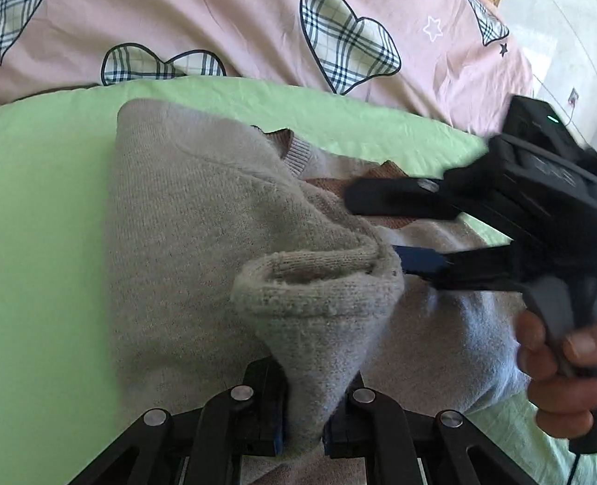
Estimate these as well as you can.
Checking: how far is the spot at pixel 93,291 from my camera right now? 14.4 cm
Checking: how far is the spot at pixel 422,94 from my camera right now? 46.4 cm
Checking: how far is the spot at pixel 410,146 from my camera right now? 42.2 cm
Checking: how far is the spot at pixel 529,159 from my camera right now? 7.6 cm
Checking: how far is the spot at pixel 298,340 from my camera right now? 6.8 cm
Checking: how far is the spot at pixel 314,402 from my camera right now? 7.0 cm
